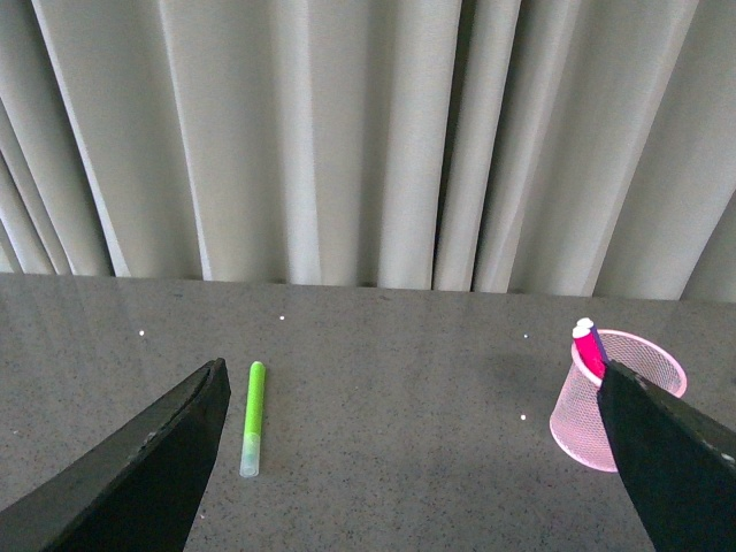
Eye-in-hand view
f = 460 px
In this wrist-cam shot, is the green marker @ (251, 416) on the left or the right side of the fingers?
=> left
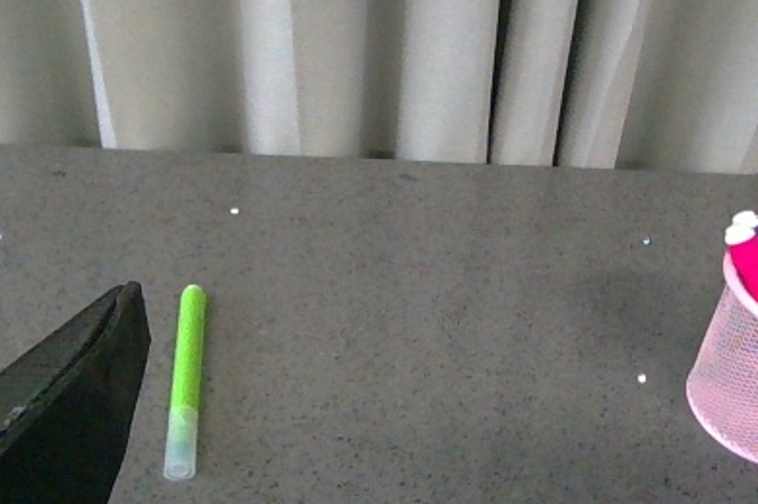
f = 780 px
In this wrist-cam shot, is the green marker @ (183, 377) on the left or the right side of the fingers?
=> left
